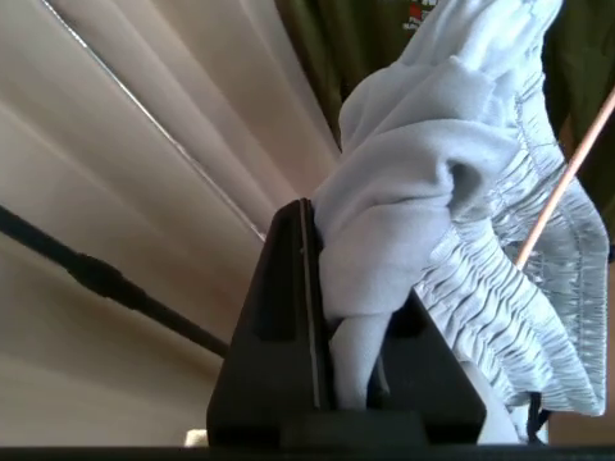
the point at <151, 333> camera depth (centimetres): 83
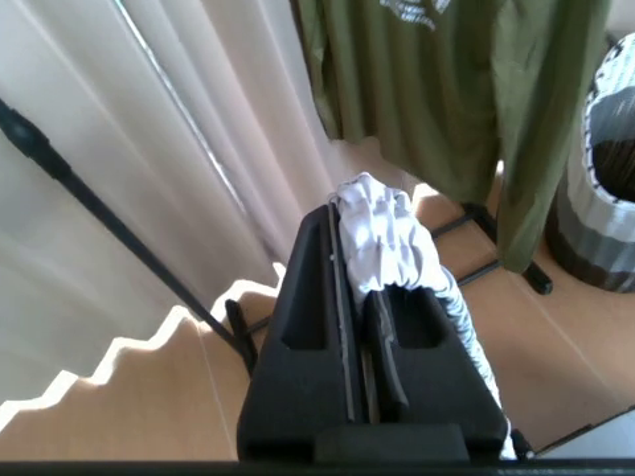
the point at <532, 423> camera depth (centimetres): 98
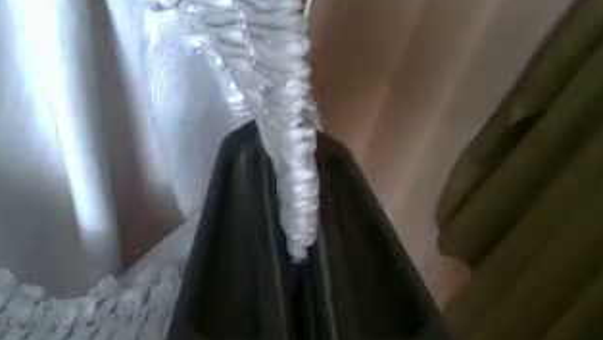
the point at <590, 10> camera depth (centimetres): 60
